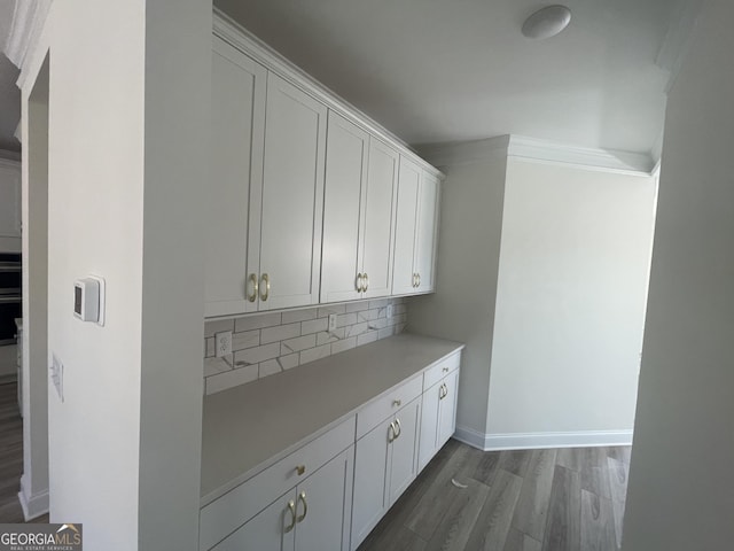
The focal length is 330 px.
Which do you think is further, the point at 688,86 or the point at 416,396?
the point at 416,396

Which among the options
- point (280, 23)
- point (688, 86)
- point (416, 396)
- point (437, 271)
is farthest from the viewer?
point (437, 271)

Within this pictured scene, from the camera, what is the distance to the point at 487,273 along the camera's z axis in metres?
2.68

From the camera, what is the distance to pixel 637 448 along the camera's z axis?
4.39ft

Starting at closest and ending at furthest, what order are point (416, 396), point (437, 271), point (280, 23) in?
point (280, 23), point (416, 396), point (437, 271)

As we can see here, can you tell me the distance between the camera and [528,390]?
2.74 meters

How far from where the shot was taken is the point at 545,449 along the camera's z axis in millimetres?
2797

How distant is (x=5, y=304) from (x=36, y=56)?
3.25m

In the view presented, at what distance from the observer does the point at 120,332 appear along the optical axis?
2.40 ft

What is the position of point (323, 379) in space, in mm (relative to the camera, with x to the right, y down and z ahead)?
(-238, 574, 1804)

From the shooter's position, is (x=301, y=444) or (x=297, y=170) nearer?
(x=301, y=444)

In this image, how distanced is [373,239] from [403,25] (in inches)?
41.6

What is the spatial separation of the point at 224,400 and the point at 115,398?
77 cm

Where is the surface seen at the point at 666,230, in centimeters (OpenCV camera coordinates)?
(110, -17, 120)

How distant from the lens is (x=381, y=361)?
7.18 feet

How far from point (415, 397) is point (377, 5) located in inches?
79.1

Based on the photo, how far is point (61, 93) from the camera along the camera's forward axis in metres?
1.14

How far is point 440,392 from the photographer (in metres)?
2.44

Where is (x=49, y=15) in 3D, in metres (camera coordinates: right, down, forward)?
(-1.29, -1.05, 1.32)

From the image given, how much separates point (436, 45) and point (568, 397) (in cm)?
285

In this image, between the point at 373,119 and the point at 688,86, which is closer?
the point at 688,86

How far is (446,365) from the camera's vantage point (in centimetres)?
251

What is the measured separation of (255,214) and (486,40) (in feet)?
4.11
